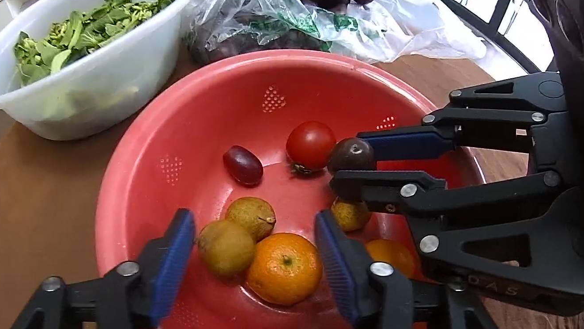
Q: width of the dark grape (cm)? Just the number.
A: 2.0
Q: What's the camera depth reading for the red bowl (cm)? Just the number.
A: 16.3
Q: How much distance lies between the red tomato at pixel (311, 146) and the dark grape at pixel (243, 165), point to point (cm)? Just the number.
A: 4.3
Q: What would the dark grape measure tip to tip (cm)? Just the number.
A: 2.9
